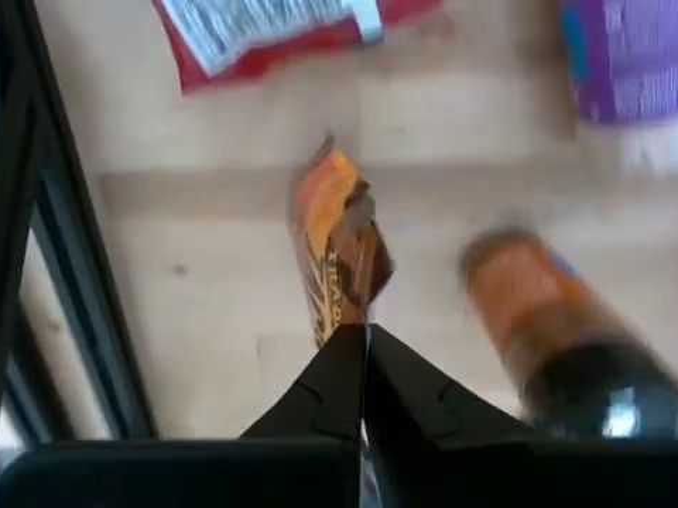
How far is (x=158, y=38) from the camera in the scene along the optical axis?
0.18 metres

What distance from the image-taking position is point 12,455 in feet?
0.93

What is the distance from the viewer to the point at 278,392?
28.0 cm

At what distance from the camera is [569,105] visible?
0.652ft

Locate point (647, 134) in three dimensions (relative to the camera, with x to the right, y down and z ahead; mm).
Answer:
(106, -41, 163)

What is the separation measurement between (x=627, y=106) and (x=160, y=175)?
0.19m

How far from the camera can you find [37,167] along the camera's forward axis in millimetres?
169

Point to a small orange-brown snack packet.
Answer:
[336, 254]

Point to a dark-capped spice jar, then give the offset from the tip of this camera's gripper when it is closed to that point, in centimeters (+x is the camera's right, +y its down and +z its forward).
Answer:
[562, 339], offset (7.1, 0.8, 4.6)

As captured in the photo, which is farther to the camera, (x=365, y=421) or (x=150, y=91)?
(x=150, y=91)

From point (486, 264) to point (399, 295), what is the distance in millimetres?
49

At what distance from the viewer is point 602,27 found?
0.499ft

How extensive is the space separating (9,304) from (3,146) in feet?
0.19

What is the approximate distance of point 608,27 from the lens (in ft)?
0.49

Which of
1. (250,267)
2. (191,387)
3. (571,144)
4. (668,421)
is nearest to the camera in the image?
(668,421)

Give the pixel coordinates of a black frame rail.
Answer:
[20, 239]

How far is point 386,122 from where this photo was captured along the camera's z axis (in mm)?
201

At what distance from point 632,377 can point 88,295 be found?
0.23 meters

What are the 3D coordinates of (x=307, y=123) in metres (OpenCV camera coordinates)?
(-0.014, -0.057, 0.201)

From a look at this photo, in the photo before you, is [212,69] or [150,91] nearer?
[212,69]
